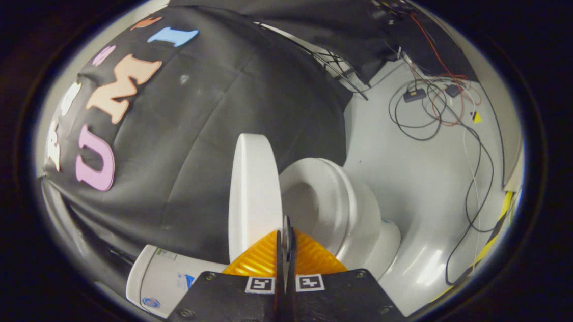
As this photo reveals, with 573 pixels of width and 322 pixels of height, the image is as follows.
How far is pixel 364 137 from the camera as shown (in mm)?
756

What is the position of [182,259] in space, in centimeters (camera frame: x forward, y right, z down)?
(33.8, -31.3, 33.4)

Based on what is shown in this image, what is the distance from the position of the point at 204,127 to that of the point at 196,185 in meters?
0.268

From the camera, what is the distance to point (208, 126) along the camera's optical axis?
59.1 cm

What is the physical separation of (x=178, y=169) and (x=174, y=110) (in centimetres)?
27.8

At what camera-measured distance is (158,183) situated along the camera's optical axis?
0.538 metres

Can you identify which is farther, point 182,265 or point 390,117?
point 390,117

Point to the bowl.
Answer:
(331, 202)

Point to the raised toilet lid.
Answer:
(254, 192)

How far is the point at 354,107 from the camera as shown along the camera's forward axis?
3.094ft

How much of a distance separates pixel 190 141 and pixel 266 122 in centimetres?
31.9

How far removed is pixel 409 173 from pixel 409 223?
199 mm

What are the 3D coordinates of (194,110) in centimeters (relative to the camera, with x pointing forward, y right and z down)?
(56.6, -36.3, -23.5)

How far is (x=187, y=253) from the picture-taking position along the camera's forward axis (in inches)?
23.09

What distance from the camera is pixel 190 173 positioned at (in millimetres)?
586

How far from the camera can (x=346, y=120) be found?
0.952 meters

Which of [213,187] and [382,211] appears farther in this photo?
[213,187]

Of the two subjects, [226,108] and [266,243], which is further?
[226,108]

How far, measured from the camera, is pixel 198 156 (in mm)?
591
